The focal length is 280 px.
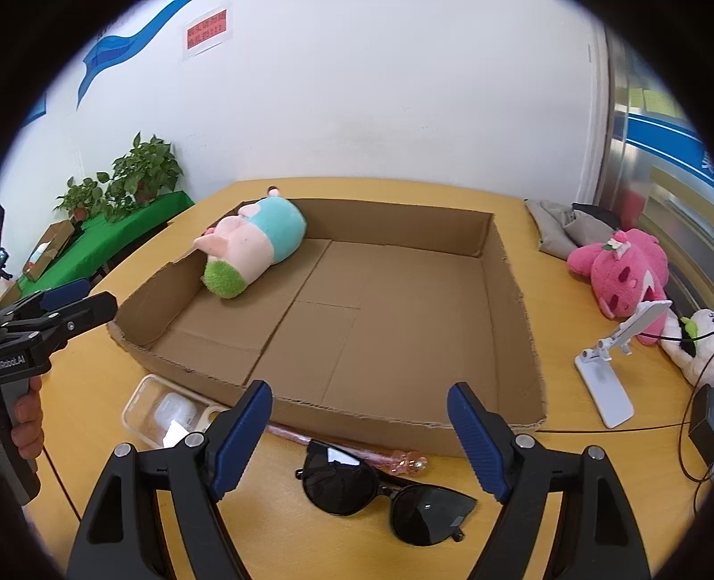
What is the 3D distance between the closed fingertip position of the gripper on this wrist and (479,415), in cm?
6.0

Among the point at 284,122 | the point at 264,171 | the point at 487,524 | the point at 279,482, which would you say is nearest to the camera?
the point at 487,524

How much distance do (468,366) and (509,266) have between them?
0.119 m

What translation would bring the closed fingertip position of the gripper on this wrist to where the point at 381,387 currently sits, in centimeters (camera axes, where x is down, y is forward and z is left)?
(3.7, 12.8, -1.8)

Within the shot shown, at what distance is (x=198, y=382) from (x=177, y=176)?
48.43 inches

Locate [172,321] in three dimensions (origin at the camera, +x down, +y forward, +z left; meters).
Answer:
(0.015, 0.333, 0.274)

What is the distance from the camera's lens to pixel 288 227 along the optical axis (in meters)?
0.386

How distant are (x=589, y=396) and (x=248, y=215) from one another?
1.648ft

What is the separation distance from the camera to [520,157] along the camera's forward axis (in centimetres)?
67.2

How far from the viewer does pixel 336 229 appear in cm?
45.1

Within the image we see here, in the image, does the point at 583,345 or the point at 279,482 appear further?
the point at 583,345

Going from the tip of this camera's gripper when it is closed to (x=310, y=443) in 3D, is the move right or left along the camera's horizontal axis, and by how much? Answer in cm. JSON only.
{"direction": "left", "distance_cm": 3.9}

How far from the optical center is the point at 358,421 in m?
0.165

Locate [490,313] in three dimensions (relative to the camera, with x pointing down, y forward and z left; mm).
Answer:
(4, 324, -165)

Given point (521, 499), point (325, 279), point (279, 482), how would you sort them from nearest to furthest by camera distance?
point (521, 499), point (279, 482), point (325, 279)

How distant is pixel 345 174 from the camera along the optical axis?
2.840ft

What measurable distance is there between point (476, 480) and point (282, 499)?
161 mm

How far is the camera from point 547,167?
660 mm

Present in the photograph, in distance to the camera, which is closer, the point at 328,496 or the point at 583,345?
the point at 328,496

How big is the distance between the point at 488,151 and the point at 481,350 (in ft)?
2.409

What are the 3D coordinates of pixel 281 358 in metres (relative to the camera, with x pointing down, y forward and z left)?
(0.051, 0.287, 0.086)

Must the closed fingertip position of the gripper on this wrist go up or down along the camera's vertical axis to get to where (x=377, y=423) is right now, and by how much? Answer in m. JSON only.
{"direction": "down", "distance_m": 0.033}

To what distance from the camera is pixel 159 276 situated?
30.4 cm

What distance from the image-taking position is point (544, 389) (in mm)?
155

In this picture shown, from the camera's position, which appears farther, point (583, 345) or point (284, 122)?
point (284, 122)

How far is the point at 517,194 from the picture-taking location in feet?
2.469

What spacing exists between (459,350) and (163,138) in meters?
1.451
